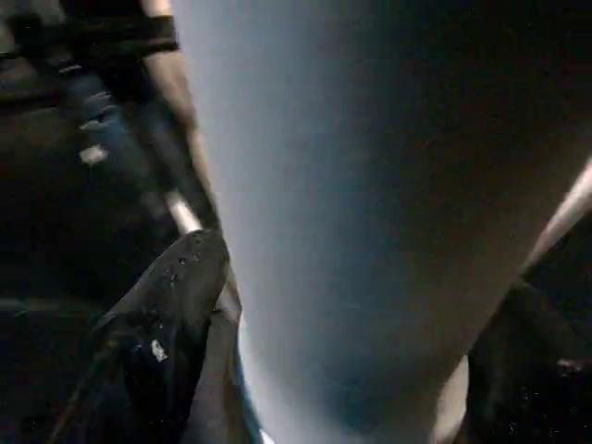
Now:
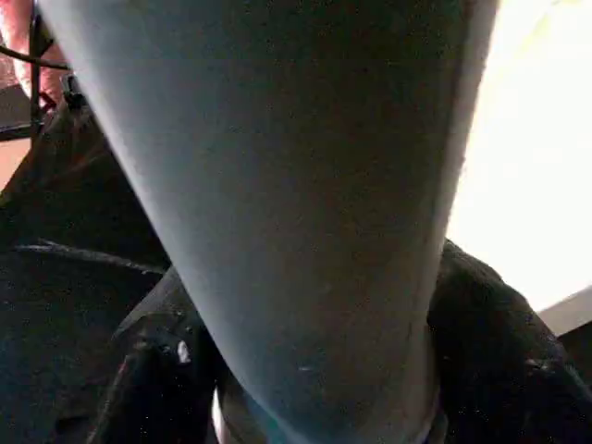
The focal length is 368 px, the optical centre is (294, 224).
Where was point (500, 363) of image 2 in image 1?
on the gripper
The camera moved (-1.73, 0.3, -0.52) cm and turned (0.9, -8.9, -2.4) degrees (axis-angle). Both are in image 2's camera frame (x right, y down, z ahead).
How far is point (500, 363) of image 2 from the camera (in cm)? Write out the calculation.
Match in image 1: it moves with the camera, so can't triangulate
Depth by eye ≈ 6.8 cm
